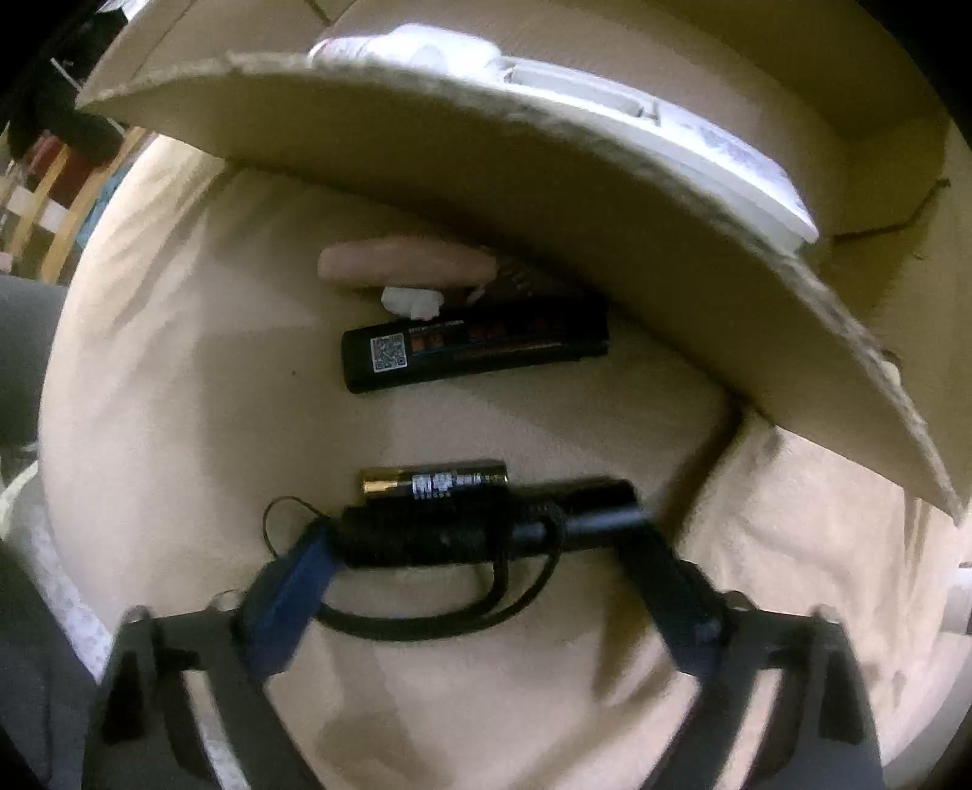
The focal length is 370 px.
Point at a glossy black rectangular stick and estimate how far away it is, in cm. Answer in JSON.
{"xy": [474, 356], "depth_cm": 10.1}
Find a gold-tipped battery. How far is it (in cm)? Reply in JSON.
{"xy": [435, 479], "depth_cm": 10.0}
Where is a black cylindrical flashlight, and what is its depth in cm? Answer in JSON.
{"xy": [486, 522], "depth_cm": 9.4}
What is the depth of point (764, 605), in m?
0.098
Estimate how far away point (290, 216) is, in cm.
10.9
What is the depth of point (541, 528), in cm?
9.3
